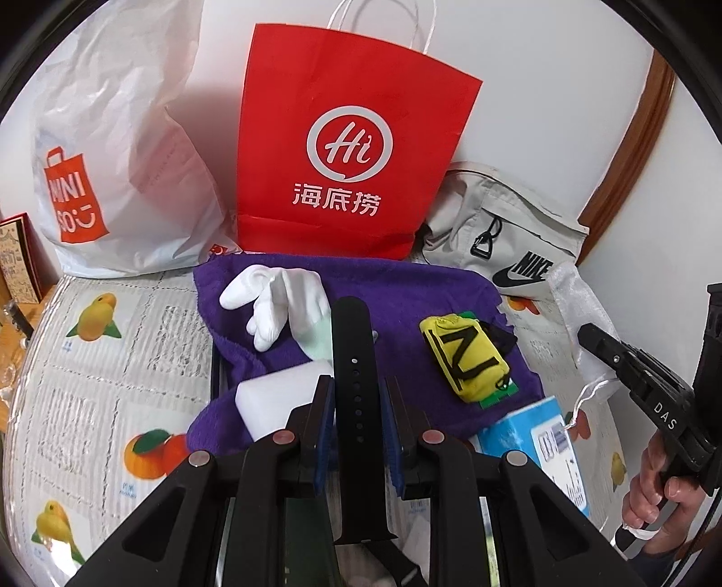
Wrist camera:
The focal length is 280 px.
deeper object, the black watch strap seen at (354, 361) vs the red paper bag seen at (348, 148): red paper bag
deeper object, the purple towel seen at (406, 294) vs the white foam block seen at (279, 398): purple towel
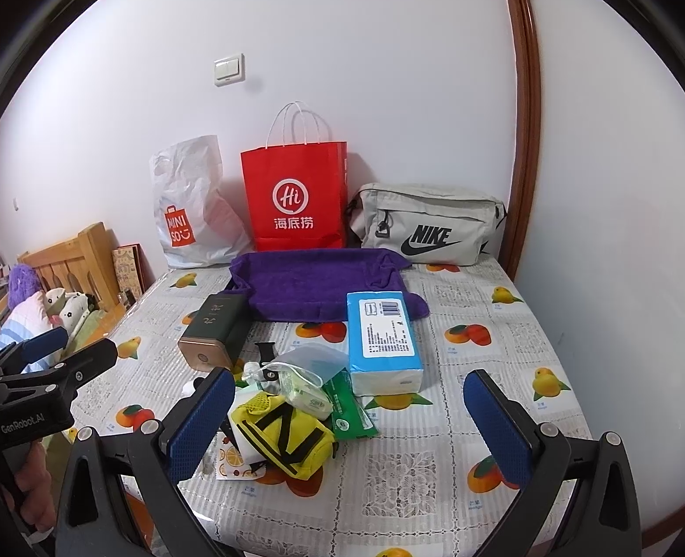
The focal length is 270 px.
deeper object, the point at (315, 319) vs the yellow pouch seen at (285, 435): point at (315, 319)
deeper object, the point at (324, 346) vs the point at (325, 140): point at (325, 140)
